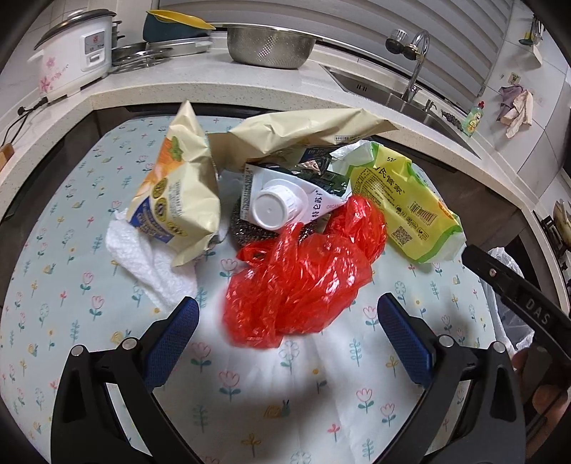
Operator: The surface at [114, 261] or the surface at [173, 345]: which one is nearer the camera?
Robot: the surface at [173, 345]
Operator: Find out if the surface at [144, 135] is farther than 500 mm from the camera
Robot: nope
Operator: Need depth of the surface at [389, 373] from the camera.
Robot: 150 mm
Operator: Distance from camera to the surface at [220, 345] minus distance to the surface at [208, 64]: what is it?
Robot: -257 mm
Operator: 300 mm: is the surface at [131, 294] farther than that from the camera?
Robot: nope
